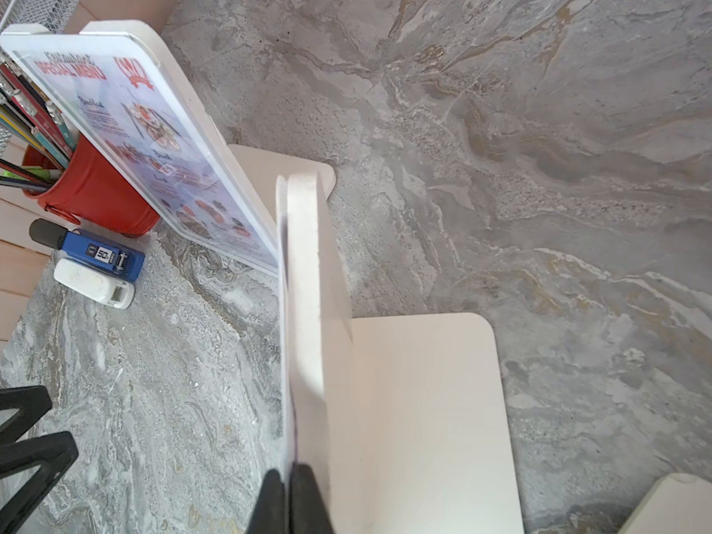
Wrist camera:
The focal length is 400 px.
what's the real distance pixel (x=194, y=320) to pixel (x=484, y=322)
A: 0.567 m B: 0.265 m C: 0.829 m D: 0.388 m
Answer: B
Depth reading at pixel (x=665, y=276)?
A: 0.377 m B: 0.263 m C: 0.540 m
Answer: B
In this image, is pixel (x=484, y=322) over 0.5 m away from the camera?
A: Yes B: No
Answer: B
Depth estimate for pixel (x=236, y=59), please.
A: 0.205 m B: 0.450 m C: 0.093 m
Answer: B
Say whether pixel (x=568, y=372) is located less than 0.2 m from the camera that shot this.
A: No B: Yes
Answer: A
